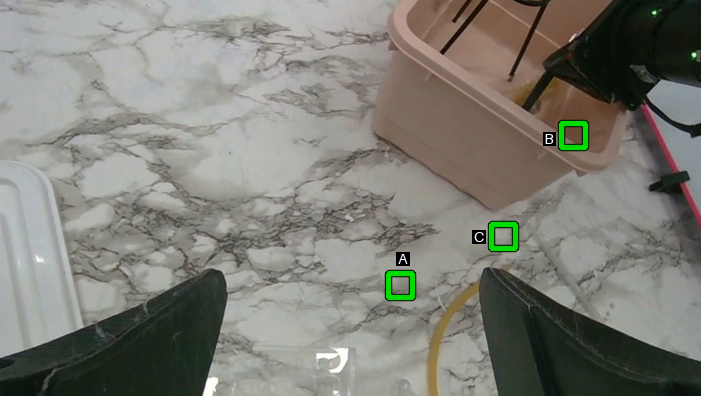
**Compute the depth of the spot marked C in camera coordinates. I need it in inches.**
It's 18.7 inches away.

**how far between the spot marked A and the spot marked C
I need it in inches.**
Roughly 5.3 inches.

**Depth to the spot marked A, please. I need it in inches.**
Looks like 16.5 inches.

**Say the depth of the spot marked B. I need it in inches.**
Estimated at 18.0 inches.

